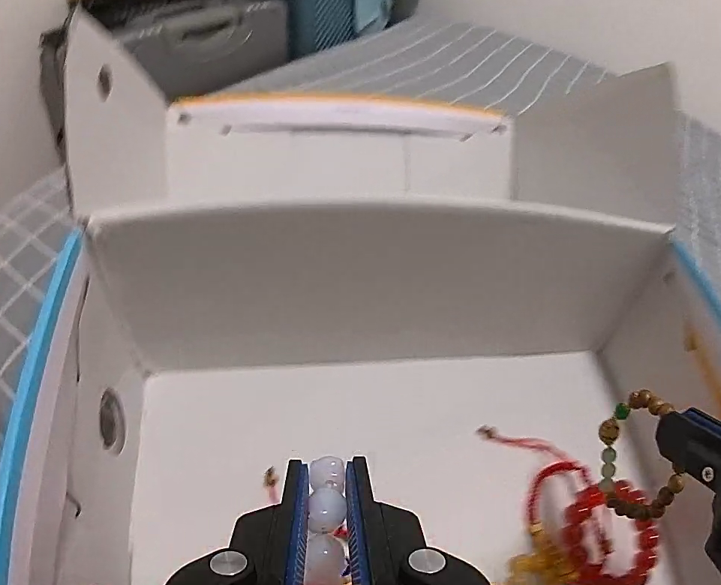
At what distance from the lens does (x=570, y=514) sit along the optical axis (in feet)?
0.730

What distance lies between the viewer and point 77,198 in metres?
0.181

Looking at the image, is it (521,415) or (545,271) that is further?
(521,415)

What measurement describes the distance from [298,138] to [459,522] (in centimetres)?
34.8

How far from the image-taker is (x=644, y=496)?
9.25 inches

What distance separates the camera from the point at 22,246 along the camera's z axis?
34.3cm

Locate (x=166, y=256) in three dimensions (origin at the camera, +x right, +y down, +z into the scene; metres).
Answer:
(-0.092, -0.020, 0.207)

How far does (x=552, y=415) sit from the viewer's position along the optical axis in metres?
0.278

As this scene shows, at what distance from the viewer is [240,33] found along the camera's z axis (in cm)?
75.2

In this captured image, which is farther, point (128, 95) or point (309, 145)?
point (309, 145)

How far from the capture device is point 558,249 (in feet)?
0.797

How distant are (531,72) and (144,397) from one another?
1022 millimetres

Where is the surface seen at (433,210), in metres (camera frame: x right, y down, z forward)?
(0.035, -0.040, 0.216)

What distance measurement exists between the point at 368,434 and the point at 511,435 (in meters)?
0.090

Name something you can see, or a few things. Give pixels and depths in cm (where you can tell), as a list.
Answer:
- open white cardboard box [374,280]: 24.2 cm
- red bead bracelet [614,535]
- pale pink bead bracelet [326,512]

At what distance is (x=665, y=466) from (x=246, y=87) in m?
0.755

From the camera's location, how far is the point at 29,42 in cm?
59.5

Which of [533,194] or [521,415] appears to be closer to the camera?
[521,415]
